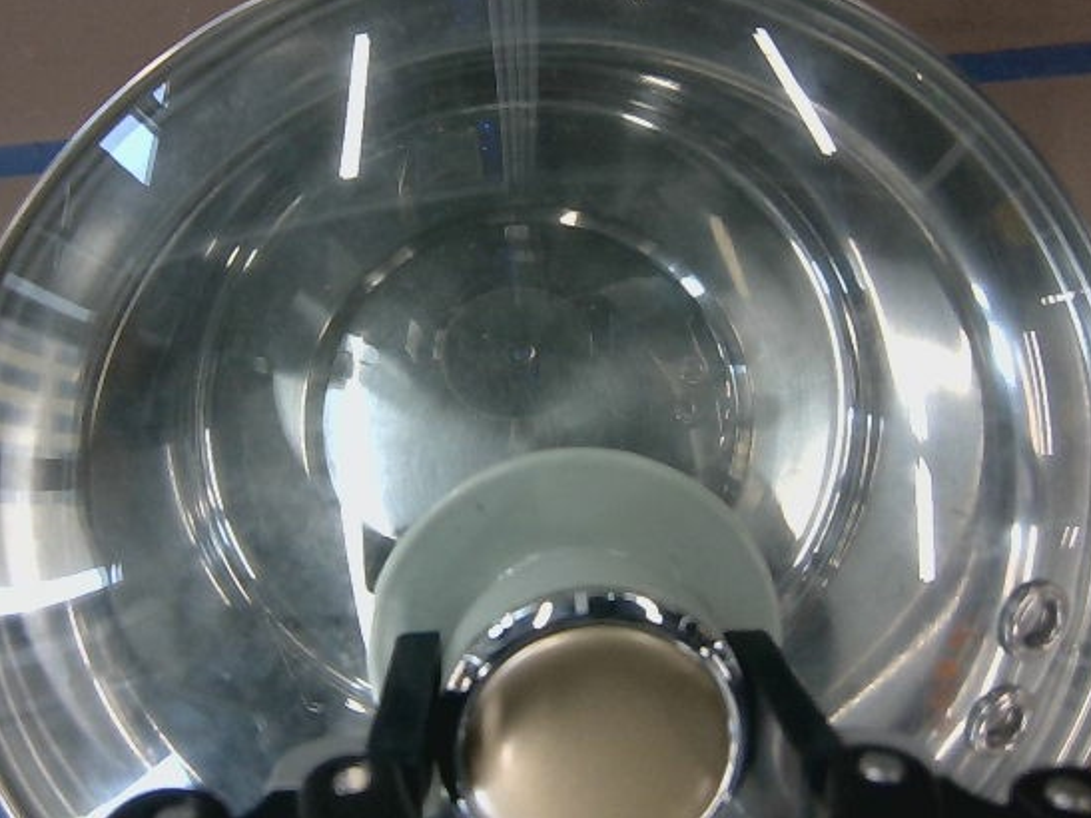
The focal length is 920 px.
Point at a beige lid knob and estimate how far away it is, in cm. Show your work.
Position in the image: (591, 729)
Edge pixels: (467, 720), (738, 720)
Apparent size = 738 − 467 = 271 px
Actual size ≈ 3.8 cm
Depth = focal length × actual size / apparent size = 920 × 3.8 / 271 = 12.9 cm
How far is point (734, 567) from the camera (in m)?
0.157
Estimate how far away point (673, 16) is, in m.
0.179
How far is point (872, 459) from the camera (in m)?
0.231
